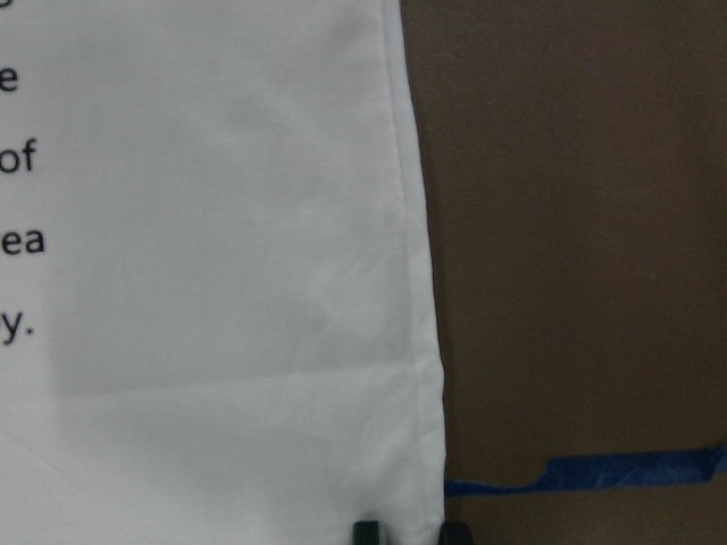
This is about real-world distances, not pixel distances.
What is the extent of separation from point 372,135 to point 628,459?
11.9cm

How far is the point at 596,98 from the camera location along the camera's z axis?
0.148 m

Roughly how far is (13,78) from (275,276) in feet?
0.296

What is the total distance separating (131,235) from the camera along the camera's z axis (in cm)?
14.6

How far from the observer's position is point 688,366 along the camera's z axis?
0.151 metres

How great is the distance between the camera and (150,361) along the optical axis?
0.484ft

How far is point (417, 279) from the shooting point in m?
0.148

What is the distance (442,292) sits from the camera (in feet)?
0.491

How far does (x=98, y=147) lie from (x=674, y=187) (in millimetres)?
162

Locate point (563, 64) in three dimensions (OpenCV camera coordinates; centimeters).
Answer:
(5.6, -5.8, 14.8)

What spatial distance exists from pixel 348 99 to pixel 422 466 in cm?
10.5

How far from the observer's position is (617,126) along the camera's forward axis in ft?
0.487

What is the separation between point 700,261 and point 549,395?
2.28 inches

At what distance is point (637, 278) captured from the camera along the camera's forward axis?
15.0 cm

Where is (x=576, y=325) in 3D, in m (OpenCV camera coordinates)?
(0.061, 0.016, 0.150)

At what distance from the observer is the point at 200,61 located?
14.5cm

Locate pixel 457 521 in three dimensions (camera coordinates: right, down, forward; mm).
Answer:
(27, 72, 151)

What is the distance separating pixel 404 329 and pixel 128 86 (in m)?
0.102
